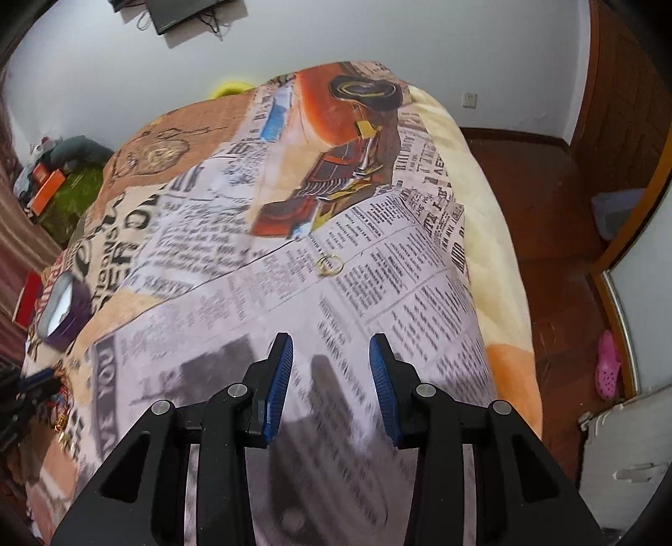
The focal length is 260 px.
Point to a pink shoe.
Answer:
[607, 363]

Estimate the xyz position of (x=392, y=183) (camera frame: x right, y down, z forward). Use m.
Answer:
(0.081, -0.117, 0.302)

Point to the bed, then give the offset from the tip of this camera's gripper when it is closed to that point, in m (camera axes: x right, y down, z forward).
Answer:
(280,301), offset (-0.035, -0.020, 0.052)

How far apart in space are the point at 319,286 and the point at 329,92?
0.431 metres

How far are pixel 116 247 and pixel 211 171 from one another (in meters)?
0.159

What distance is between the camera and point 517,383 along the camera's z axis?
0.540 ft

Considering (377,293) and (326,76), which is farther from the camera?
(326,76)

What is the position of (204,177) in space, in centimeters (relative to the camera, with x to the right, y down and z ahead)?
(-16.1, -13.2, 29.4)

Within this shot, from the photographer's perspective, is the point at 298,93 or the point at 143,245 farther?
the point at 298,93

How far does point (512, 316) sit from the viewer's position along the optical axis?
0.205 meters

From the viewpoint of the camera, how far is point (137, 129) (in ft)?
3.318

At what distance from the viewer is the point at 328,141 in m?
0.384

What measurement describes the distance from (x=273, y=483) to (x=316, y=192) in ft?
0.853

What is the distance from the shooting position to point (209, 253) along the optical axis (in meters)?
0.202

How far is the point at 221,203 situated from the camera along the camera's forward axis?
275mm

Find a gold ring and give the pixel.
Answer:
[330,266]

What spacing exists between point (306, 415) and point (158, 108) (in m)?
1.565

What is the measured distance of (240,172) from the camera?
308 mm

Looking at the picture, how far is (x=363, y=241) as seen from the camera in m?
0.202

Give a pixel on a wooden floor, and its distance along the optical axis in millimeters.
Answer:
(538, 202), 945 millimeters

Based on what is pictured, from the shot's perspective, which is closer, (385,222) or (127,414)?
(127,414)
